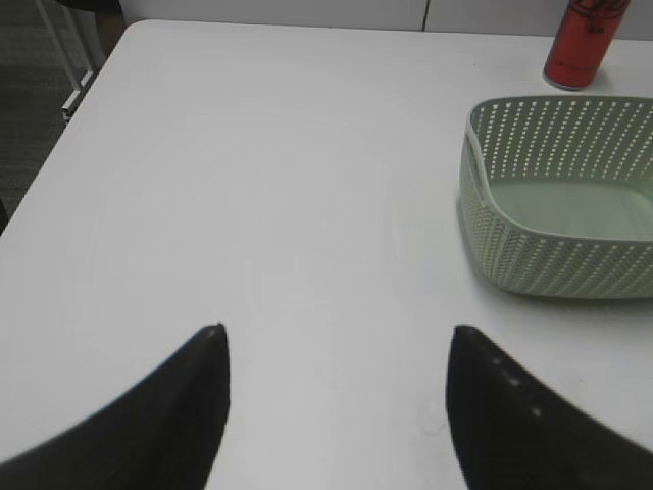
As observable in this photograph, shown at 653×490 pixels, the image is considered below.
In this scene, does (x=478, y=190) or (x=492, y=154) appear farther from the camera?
(x=492, y=154)

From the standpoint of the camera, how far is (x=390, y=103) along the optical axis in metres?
0.587

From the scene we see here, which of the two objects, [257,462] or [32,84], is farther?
[32,84]

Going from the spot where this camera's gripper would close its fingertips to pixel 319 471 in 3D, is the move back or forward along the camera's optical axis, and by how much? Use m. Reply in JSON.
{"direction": "forward", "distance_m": 0.200}

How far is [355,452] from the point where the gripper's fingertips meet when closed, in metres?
0.236

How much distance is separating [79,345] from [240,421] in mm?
141

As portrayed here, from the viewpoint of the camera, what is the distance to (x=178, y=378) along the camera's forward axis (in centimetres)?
9.1

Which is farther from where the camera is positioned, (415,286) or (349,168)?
(349,168)

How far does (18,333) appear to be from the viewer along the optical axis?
1.277 ft

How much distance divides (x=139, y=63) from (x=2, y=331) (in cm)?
39.4

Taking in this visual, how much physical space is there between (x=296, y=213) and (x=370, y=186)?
0.264ft

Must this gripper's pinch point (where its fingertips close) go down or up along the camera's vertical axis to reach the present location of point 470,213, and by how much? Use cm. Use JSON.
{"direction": "up", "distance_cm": 4.6}

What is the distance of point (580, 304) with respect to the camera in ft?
1.313

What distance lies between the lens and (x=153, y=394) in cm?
8.6

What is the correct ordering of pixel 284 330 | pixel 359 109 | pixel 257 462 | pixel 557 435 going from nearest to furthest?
1. pixel 557 435
2. pixel 257 462
3. pixel 284 330
4. pixel 359 109

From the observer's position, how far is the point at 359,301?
403mm

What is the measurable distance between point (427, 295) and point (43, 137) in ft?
5.503

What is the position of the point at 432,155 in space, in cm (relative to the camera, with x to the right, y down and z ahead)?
(10.7, -7.8, 52.1)

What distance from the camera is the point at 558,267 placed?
35.6cm

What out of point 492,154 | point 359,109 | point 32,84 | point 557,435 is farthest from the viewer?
point 32,84

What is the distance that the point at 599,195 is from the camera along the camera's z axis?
48.6 cm

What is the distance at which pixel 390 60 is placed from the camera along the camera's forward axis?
2.138 feet

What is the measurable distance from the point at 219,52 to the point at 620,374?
0.580m

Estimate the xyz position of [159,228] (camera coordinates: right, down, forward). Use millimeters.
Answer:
(-156, -3, 461)

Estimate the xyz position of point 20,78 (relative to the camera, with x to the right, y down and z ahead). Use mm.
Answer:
(-1172, -580, 1918)

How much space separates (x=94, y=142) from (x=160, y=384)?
0.524m

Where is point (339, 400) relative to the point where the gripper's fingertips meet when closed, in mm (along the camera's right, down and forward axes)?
(4, 86, 229)
